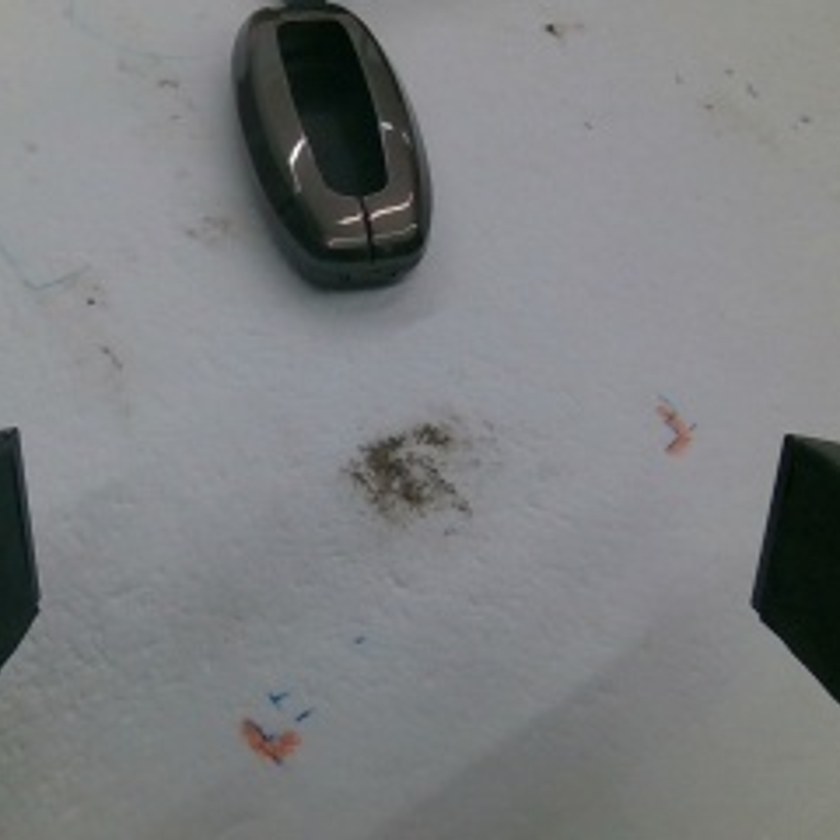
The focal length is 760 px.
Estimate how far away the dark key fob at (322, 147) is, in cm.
17.5
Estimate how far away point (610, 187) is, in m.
0.191
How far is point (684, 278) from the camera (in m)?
0.177
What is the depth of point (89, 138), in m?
0.191
